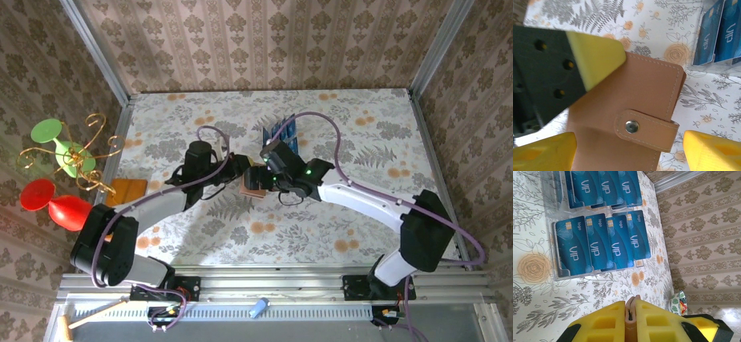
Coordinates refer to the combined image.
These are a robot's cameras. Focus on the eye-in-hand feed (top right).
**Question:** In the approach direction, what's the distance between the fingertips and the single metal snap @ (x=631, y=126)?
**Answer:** ~1.0 centimetres

